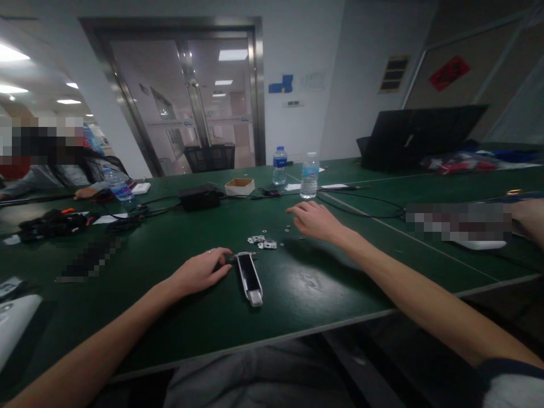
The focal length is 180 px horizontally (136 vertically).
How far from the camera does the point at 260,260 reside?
0.386 metres

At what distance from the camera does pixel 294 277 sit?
35.0 centimetres

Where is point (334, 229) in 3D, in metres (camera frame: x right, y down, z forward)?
(0.118, 0.066, 0.369)

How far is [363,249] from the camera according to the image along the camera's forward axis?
0.339 meters

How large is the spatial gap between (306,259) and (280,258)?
0.055 meters

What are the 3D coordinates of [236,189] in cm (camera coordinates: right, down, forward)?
(-14.8, -8.2, 74.0)

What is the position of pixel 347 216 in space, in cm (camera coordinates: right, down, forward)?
(22.8, 5.0, 60.2)

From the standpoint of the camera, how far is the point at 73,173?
99.3 cm

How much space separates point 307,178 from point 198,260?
0.506 metres

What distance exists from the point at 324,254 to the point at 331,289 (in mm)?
100

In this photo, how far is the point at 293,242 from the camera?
455mm

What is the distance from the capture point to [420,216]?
55.4 centimetres

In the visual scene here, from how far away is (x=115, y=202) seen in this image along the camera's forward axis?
785 mm

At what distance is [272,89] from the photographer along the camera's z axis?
2424 mm

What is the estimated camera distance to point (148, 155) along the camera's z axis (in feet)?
7.858
